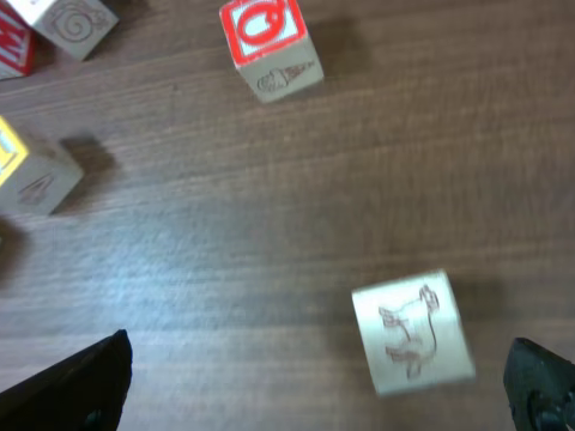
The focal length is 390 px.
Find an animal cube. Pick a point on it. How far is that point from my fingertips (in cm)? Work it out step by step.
Where the fingertips would meet: pixel (317, 357), depth ≈ 9.5 cm
Animal cube: pixel (276, 59), depth ≈ 14.8 cm
Ahead = object depth - fingertip depth = 14.8 - 9.5 = 5.3 cm
Right of the fingertips ≈ -1.6 cm
Down from the fingertips ≈ -9.4 cm
Distance = √(ahead² + right² + down²) = √(5.3² + (-1.6)² + (-9.4)²) = 10.9 cm
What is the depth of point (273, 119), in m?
0.17
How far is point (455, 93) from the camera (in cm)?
15.6
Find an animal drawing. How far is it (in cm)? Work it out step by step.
Location: (409, 319)
Opposite edges: (408, 302), (419, 373)
Apparent size = √((419 - 408)² + (373 - 302)²) = 72 px
True size ≈ 2.0 cm
Distance from the camera = focal length × true size / apparent size = 390 × 2.0 / 72 = 10.8 cm
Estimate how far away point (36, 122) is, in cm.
20.4
